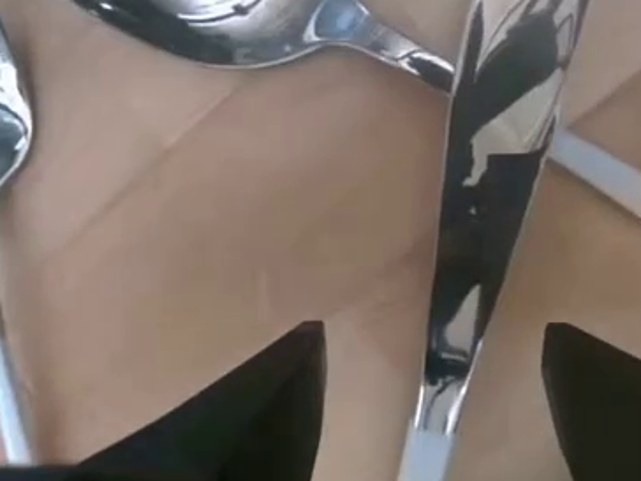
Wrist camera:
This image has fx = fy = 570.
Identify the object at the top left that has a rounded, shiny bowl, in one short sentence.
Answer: It is a spoon.
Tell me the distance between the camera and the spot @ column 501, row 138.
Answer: The camera is 10.1cm from the spot @ column 501, row 138.
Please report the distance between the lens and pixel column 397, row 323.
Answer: Approximately 12.2cm.
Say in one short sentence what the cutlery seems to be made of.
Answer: It seems to be made of shiny, polished metal.
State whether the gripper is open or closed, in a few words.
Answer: The gripper is open.
